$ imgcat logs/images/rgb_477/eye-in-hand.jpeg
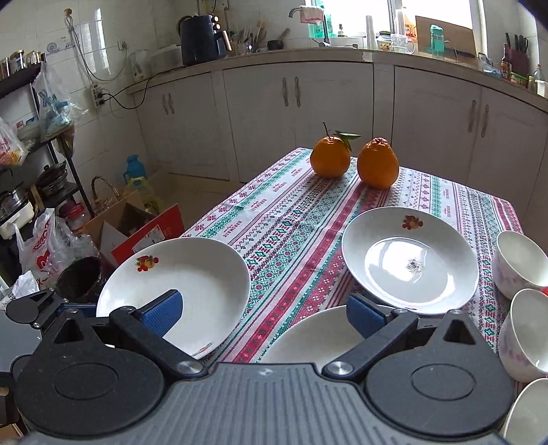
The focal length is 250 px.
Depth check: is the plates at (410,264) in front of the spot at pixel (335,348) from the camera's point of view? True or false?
False
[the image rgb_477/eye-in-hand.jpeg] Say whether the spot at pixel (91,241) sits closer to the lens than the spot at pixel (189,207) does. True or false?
True
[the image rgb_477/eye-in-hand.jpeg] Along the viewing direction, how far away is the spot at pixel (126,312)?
About 0.087 m
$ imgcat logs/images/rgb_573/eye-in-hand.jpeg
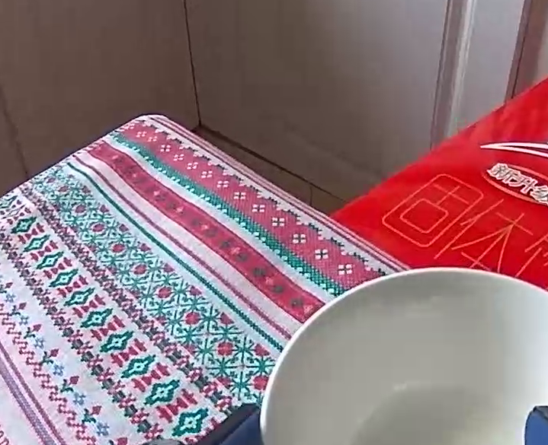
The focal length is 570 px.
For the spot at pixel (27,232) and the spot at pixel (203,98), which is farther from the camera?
The spot at pixel (203,98)
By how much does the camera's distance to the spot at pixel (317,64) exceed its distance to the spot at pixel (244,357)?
About 0.617 m
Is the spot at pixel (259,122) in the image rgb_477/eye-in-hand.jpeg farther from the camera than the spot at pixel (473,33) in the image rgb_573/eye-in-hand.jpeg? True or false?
True
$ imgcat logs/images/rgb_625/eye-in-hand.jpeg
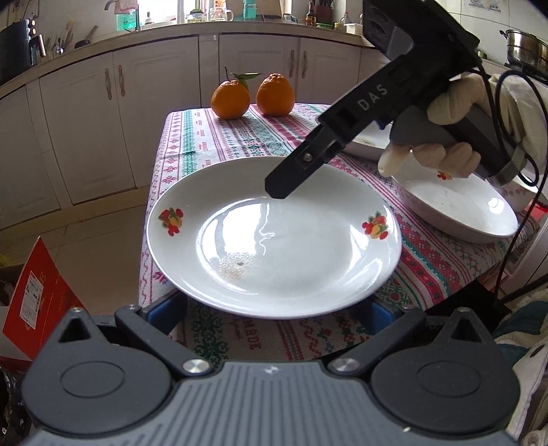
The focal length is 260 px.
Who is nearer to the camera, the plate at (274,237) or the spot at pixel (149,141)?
The plate at (274,237)
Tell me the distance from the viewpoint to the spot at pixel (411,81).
About 0.113 m
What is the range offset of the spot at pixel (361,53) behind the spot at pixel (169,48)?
About 0.275 m
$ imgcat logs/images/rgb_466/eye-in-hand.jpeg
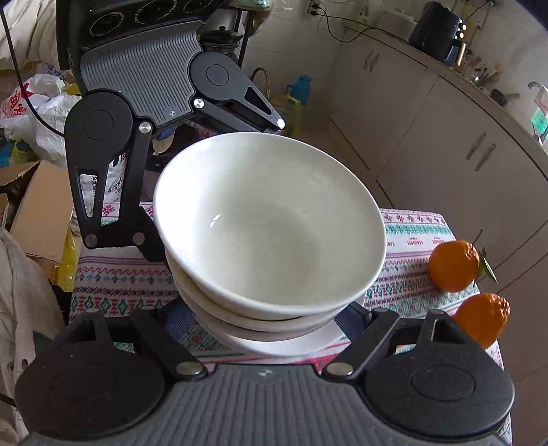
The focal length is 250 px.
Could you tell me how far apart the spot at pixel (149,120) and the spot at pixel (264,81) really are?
About 1.489 m
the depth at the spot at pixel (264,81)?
About 1.340 m
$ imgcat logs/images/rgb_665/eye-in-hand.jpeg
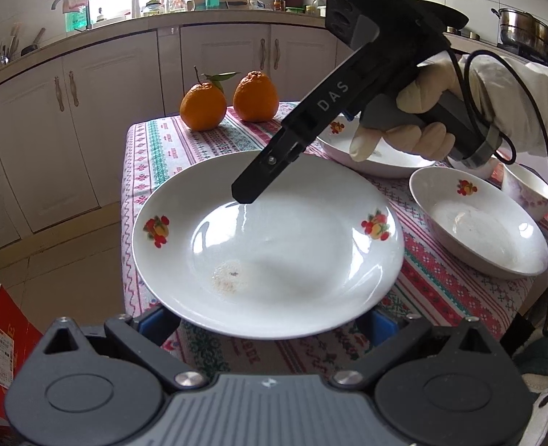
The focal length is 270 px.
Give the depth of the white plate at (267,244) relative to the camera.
About 0.194 m
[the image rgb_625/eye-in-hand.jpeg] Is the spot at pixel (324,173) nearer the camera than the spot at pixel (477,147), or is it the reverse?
The spot at pixel (477,147)
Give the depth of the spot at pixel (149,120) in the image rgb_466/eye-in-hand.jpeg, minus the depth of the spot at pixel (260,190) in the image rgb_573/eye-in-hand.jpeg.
-0.170 m
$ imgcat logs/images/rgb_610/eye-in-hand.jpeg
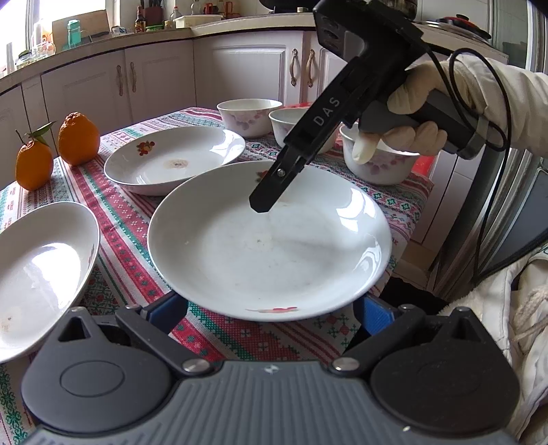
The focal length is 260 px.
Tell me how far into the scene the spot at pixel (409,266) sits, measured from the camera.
About 0.918 m
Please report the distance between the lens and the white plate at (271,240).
About 0.198 m
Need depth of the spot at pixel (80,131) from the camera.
About 0.310 m
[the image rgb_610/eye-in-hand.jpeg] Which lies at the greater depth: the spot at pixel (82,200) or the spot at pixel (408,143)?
The spot at pixel (82,200)
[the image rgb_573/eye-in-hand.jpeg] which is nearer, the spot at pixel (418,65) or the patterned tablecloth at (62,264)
The patterned tablecloth at (62,264)
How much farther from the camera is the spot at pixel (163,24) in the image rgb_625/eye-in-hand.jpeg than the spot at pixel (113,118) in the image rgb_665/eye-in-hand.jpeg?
0.158 m
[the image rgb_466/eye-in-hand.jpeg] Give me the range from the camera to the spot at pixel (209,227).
About 0.135 m
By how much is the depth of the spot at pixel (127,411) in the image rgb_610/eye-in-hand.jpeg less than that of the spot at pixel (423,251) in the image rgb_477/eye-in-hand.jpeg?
0.258 m
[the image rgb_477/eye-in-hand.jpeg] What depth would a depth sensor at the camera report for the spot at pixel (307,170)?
About 0.521 m
